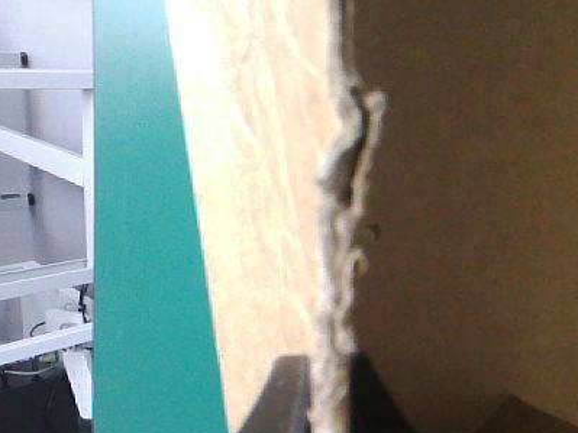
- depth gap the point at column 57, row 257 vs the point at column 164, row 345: 261 centimeters.
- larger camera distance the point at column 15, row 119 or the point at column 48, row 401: The point at column 15, row 119.
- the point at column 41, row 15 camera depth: 309 centimeters.
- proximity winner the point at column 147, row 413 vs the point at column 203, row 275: The point at column 203, row 275.
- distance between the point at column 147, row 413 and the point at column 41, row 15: 283 centimeters.
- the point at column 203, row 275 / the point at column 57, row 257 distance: 285 centimeters.
